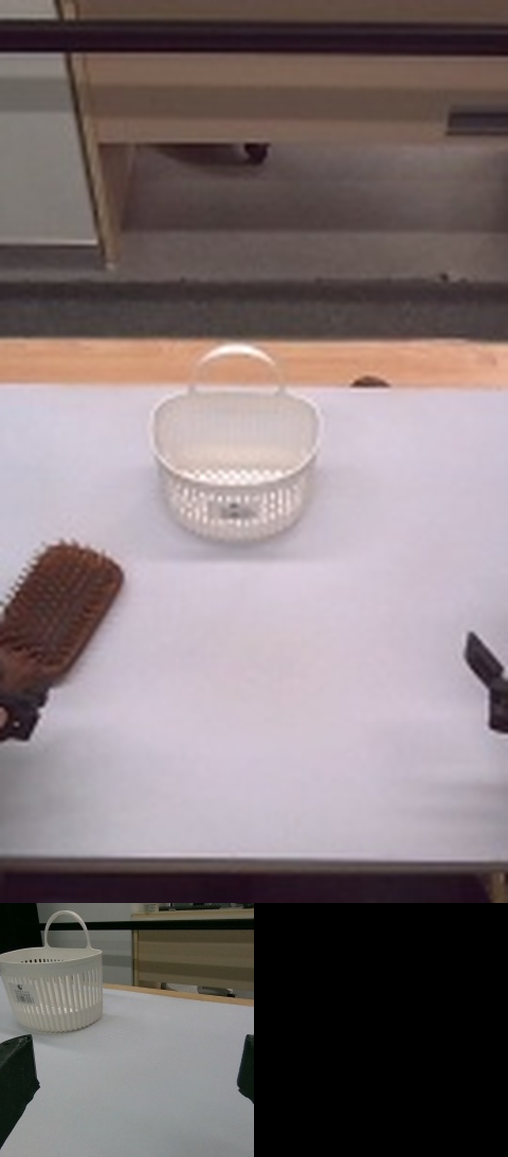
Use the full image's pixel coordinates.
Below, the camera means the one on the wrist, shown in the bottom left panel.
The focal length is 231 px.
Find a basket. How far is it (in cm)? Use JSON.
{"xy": [52, 990], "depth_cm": 29.6}
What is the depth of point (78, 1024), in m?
0.330
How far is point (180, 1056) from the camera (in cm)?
26.5
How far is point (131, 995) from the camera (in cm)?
45.9
